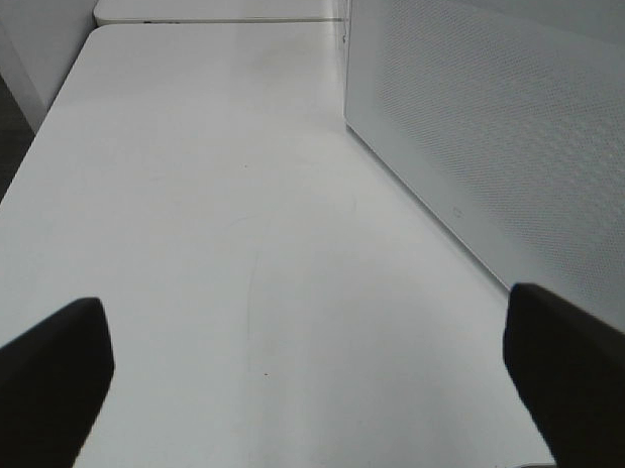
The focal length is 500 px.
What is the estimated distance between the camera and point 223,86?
0.606 m

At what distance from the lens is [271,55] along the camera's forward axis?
64.5cm

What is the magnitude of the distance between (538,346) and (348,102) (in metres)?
0.451

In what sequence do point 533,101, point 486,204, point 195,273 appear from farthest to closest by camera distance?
point 195,273 → point 486,204 → point 533,101

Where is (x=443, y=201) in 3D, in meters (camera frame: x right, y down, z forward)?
(0.118, -0.030, 0.447)

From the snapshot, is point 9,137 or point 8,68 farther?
point 9,137

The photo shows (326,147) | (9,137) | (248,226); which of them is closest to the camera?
(248,226)

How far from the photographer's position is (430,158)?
0.436 metres

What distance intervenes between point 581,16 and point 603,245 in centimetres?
13.5

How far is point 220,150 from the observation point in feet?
1.746

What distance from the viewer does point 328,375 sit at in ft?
1.225

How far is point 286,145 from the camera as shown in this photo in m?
0.535

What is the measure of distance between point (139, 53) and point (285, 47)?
0.633ft

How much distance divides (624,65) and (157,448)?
36.1 centimetres

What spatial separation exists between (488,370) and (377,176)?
21.4 centimetres

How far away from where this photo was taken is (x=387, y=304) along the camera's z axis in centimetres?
41.0

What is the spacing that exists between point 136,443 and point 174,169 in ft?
0.883

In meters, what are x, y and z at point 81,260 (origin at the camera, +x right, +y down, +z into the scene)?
(-0.204, 0.023, 0.444)

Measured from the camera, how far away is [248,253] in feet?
1.460

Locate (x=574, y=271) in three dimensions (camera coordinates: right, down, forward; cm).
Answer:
(17.5, 2.5, 33.8)

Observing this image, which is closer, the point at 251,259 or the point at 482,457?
the point at 482,457

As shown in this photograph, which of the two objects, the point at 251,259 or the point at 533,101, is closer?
the point at 533,101

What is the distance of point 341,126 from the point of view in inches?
21.78
